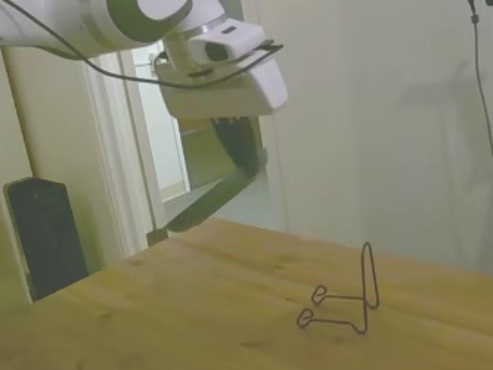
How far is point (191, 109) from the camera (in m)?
0.808
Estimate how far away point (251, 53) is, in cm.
69.8
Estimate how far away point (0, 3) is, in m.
0.607
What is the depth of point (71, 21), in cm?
64.2
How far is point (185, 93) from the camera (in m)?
0.796
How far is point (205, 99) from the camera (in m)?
0.777
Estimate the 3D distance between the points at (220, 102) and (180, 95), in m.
0.075
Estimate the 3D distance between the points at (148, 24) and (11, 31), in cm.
14.7
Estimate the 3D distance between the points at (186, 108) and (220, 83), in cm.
9.1
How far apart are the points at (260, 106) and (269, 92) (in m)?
0.030
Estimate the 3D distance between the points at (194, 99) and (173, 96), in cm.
4.1
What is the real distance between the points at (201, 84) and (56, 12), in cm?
19.7
